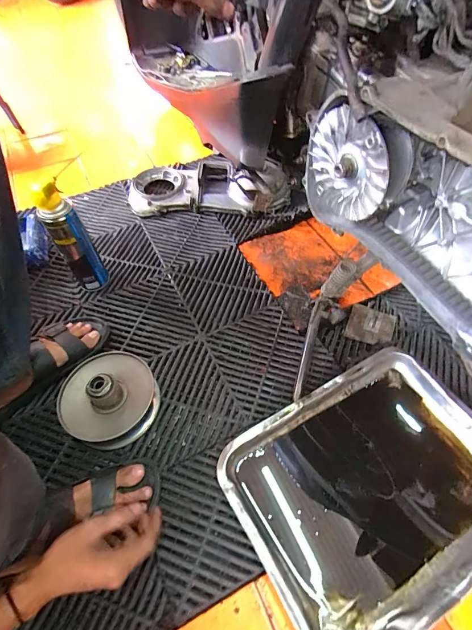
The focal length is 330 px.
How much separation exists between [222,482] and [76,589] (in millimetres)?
202

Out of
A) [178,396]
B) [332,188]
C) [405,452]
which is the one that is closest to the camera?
[332,188]

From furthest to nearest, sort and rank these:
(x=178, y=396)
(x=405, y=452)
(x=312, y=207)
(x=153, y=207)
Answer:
(x=153, y=207), (x=405, y=452), (x=178, y=396), (x=312, y=207)

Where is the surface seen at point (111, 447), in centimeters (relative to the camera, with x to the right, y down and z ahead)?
(-20.4, 21.6, 54.5)

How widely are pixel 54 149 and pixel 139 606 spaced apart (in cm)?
133.4

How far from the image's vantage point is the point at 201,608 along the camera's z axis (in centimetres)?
42.4

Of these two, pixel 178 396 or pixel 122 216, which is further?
pixel 122 216

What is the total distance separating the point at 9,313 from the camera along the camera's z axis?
1.652 ft

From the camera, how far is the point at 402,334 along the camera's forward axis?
2.149ft

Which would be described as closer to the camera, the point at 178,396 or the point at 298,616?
the point at 298,616

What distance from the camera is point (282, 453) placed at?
1.157 metres

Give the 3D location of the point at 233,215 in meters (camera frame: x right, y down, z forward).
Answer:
(-0.007, -0.259, 0.877)

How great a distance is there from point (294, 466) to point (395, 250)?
3.073 ft

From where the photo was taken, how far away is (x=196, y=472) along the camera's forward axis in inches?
20.82

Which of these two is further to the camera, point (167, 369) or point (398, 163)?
point (167, 369)

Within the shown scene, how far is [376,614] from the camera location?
0.399 metres

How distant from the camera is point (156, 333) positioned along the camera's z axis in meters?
0.680

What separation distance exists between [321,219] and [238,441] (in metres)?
0.370

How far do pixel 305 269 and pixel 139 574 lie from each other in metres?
0.615

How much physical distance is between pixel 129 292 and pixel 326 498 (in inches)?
38.08

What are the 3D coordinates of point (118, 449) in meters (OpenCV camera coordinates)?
(-0.192, 0.221, 0.545)

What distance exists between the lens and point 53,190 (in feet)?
1.954

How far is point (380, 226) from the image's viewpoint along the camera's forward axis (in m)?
0.469
